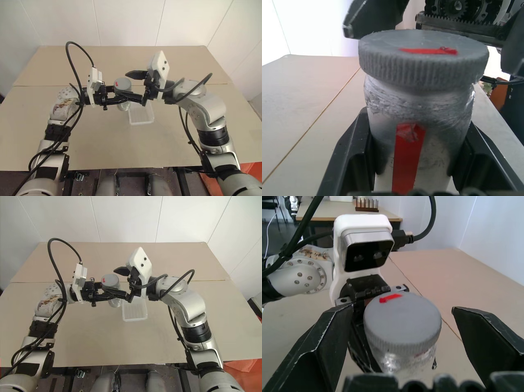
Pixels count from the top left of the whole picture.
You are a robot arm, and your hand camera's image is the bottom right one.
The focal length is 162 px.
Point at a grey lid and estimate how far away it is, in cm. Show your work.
Position in the image: (401, 318)
Edge pixels: (363, 315), (440, 330)
Apparent size = √((440 - 363)² + (330 - 315)²) = 78 px
True size ≈ 4.7 cm
Distance from the camera = focal length × true size / apparent size = 162 × 4.7 / 78 = 9.8 cm
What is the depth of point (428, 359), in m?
0.10
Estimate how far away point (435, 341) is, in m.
0.09
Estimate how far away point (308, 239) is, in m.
0.15
